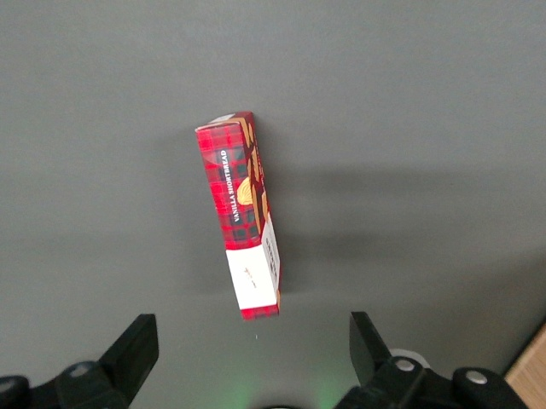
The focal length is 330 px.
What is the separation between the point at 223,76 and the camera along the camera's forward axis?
36.9 cm

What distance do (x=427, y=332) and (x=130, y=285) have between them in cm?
44.1

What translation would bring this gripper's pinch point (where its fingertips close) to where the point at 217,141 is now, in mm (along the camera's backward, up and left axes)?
(-130, 112, 40)

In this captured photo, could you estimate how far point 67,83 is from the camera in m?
0.375

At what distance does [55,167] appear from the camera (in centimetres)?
41.1

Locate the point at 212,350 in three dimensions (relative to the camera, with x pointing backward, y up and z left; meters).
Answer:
(-0.512, -0.220, 0.097)

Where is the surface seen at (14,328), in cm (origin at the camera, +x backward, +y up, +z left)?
(-50.3, -18.3, 39.8)

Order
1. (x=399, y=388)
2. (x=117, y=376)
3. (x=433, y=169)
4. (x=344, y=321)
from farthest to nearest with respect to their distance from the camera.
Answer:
(x=344, y=321), (x=433, y=169), (x=117, y=376), (x=399, y=388)

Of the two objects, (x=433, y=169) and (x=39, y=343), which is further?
(x=39, y=343)

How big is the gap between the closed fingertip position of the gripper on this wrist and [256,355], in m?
0.393

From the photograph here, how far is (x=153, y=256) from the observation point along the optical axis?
0.453 m

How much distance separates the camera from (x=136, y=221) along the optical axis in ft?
1.430

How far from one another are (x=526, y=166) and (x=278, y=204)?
0.306 meters

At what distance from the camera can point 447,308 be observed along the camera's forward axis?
1.557ft

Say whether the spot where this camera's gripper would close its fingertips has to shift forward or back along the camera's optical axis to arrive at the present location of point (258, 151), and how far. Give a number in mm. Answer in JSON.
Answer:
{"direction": "forward", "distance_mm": 230}

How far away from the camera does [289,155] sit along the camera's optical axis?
0.400 meters

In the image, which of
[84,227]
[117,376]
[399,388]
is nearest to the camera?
[399,388]

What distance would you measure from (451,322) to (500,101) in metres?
0.309

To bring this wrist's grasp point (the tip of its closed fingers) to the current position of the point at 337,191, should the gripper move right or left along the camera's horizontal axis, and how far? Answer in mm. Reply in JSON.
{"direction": "right", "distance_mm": 90}

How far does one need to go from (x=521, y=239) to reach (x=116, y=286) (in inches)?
22.02

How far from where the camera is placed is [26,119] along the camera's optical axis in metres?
0.390

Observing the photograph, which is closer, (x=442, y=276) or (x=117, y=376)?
(x=117, y=376)

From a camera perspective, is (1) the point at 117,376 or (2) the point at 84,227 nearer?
(1) the point at 117,376

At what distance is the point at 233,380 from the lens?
0.533 metres

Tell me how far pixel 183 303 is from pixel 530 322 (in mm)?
506

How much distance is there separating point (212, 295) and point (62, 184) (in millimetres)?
244

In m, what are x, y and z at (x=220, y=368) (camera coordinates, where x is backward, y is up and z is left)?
(-0.525, -0.254, 0.087)
